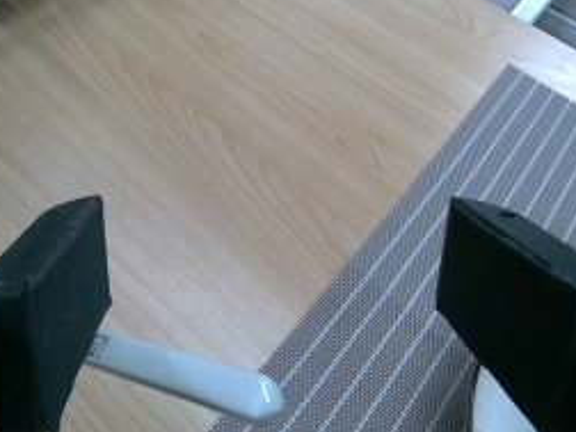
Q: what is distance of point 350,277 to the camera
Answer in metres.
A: 0.269 m.
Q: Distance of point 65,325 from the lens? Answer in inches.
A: 3.0 in.
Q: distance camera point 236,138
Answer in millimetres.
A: 300 mm.
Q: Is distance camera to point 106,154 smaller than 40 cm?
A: Yes.
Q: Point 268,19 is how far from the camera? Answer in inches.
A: 14.2 in.
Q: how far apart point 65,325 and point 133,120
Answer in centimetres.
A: 23.6 cm.
